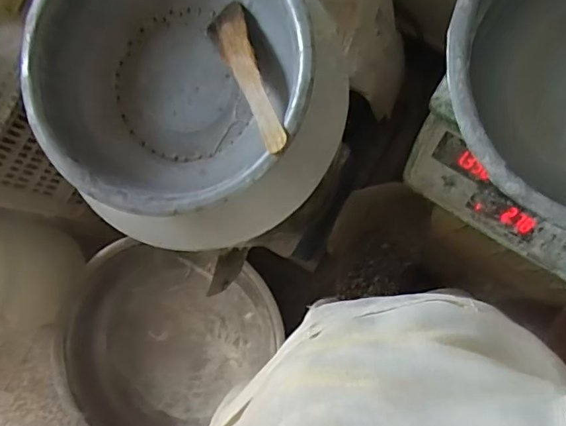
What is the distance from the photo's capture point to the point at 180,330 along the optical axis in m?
1.358

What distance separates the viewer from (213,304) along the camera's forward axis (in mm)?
1333

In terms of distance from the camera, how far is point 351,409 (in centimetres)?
24.6

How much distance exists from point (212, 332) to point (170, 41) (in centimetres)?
87.1

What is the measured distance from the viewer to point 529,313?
1.166m

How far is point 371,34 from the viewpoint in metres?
0.917

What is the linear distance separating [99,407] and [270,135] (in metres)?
1.059

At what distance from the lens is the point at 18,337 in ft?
4.481

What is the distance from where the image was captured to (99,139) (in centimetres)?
59.5

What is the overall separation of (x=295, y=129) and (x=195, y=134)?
5.93 inches

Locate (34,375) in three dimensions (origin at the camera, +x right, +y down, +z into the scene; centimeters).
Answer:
(-68.6, 45.1, 140.6)

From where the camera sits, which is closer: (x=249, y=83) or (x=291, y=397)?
(x=291, y=397)

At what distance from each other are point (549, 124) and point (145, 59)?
0.466 meters

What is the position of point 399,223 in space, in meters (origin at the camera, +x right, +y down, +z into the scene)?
(0.294, 0.028, 1.259)

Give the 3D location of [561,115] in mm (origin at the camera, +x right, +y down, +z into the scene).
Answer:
(308, -106, 553)

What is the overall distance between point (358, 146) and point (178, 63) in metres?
0.697

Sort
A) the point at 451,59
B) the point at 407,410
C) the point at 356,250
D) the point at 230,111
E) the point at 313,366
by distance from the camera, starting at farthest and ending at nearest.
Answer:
1. the point at 356,250
2. the point at 230,111
3. the point at 451,59
4. the point at 313,366
5. the point at 407,410

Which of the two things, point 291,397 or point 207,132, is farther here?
point 207,132

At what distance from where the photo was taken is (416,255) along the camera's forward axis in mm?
1268

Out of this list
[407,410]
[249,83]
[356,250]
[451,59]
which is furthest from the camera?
[356,250]

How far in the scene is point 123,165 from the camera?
588mm

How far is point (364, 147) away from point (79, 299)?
78.8 cm

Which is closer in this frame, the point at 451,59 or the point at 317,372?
the point at 317,372
